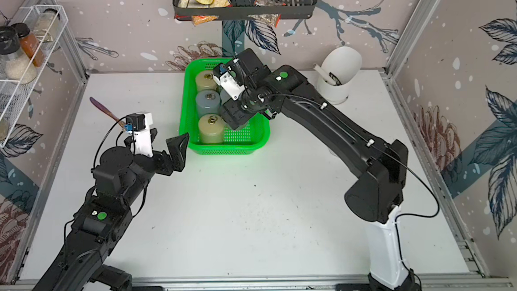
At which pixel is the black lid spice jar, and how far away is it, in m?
(3, 41), 0.690 m
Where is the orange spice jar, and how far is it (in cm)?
(29, 43), 76.5 cm
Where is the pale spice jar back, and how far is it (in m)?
(47, 23), 0.873 m
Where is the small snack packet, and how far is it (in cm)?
(274, 19), 91.0 cm
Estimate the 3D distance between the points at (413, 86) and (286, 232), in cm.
70.8
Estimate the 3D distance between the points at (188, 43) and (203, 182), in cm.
51.9
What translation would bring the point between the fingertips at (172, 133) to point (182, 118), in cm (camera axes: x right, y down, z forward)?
-0.3, -2.2, 21.8
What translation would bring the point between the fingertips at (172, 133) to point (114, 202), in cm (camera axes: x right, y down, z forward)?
-7.7, 10.4, -18.1
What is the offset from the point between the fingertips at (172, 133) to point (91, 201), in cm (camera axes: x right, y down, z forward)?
-12.3, 10.7, -16.6
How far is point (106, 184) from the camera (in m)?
0.55
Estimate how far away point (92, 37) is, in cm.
115.9
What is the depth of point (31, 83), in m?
0.78
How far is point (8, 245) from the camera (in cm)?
84.5
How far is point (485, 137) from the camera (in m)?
0.83
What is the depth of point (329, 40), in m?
1.20
